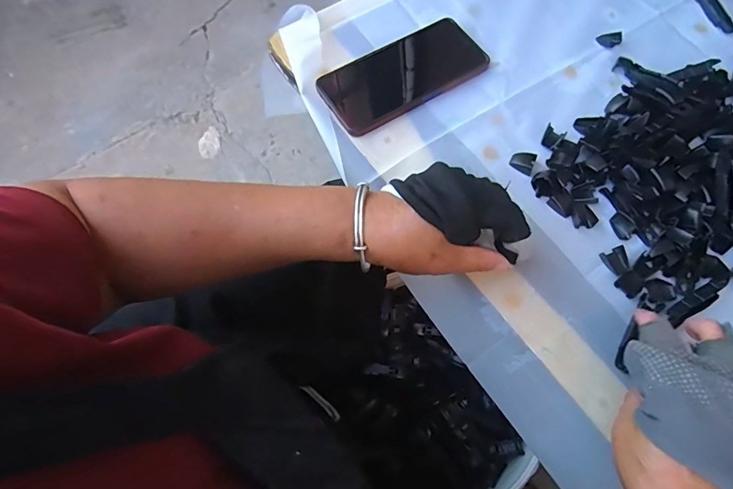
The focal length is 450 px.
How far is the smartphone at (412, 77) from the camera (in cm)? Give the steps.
Edge pixels: (331, 111), (473, 39)
True size across the view ≈ 16.1 cm
Size in the image = √((473 - 331)² + (111 - 39)²) = 159 px
Distance from the camera = focal length × true size / size in the image = 450 × 16.1 / 159 = 45.6 cm
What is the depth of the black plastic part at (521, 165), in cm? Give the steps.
Edge pixels: (510, 158), (534, 165)
True size across the view ≈ 2.3 cm
Size in the image = √((534 - 510)² + (165 - 158)²) = 25 px
Distance from the camera = focal length × true size / size in the image = 450 × 2.3 / 25 = 41.4 cm
